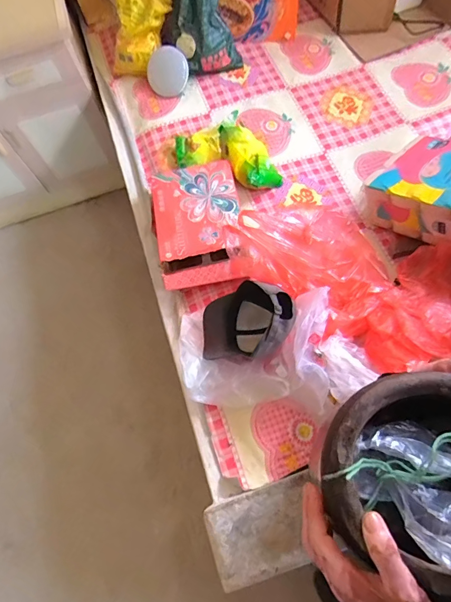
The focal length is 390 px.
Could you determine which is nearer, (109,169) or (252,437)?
(252,437)

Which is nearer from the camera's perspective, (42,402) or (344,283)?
(344,283)

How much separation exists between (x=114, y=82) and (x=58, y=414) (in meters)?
1.301

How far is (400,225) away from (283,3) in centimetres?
95.7

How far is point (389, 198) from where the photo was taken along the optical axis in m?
0.996

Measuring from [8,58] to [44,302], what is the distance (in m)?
0.908

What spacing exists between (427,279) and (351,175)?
17.10 inches

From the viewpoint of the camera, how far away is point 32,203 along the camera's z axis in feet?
6.100

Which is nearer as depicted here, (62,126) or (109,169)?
(62,126)

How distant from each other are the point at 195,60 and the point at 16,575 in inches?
74.16

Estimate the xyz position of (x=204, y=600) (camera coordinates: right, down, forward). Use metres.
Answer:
(-0.065, 0.961, 1.198)

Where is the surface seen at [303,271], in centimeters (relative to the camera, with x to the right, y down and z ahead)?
(17.7, -6.3, 87.1)

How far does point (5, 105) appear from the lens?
4.939 ft

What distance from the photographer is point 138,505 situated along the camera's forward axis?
133.7cm

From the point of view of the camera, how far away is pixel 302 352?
2.690 ft

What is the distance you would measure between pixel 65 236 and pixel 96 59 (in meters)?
0.732

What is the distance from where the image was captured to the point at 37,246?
187.4 centimetres

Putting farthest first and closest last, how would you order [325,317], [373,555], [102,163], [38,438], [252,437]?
[102,163] → [38,438] → [252,437] → [325,317] → [373,555]

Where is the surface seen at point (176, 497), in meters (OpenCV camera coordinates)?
(-0.164, 0.672, 1.302)

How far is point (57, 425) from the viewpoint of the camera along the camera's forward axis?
1.573 metres

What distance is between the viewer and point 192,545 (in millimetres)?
1255

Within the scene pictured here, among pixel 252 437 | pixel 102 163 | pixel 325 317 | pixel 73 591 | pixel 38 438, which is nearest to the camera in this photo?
pixel 325 317

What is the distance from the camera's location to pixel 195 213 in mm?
1110
